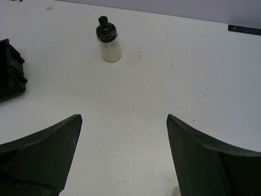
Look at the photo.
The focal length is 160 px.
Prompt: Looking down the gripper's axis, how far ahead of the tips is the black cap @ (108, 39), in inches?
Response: 13.0 inches

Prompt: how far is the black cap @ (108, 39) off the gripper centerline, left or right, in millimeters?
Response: 57 millimeters to the left

